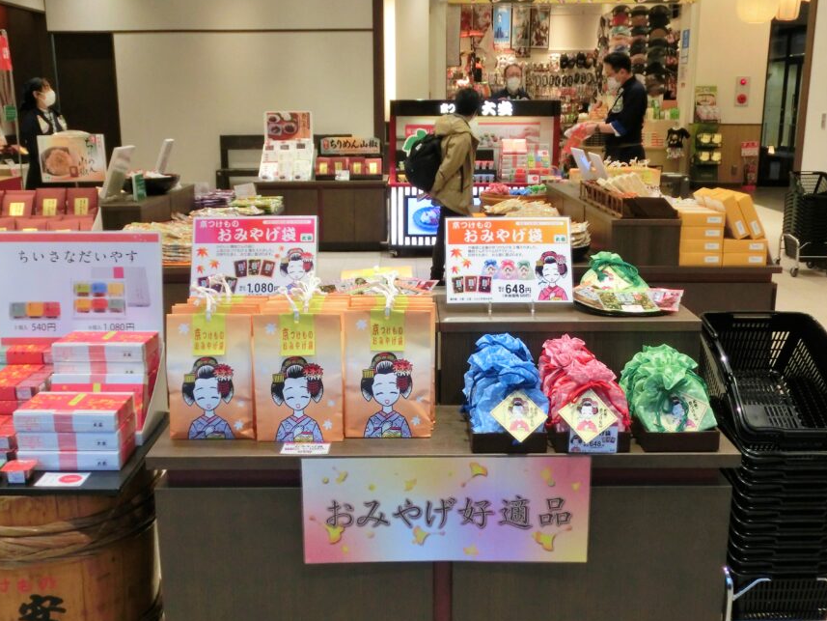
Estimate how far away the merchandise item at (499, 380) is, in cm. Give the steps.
Endpoints: (505, 333), (505, 433)
True size ≈ 20.5 cm
Size in the image = 433 − 333 = 100 px
Focal length ≈ 860 px
Depth = focal length × true size ÷ size in the image = 860 × 20.5 ÷ 100 = 176.3 cm
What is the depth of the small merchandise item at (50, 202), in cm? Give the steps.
Endpoints: (35, 202), (65, 202)
True size ≈ 17.7 cm
Size in the image = 65 − 35 = 30 px
Depth = focal length × true size ÷ size in the image = 860 × 17.7 ÷ 30 = 507.4 cm
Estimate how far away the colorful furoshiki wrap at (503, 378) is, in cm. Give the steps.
Endpoints: (501, 333), (501, 433)
True size ≈ 20.4 cm
Size in the image = 433 − 333 = 100 px
Depth = focal length × true size ÷ size in the image = 860 × 20.4 ÷ 100 = 175.4 cm
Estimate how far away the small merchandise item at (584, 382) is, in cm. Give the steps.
Endpoints: (567, 334), (590, 443)
True size ≈ 22.8 cm
Size in the image = √((590 − 567)² + (443 − 334)²) = 111 px
Depth = focal length × true size ÷ size in the image = 860 × 22.8 ÷ 111 = 176.6 cm
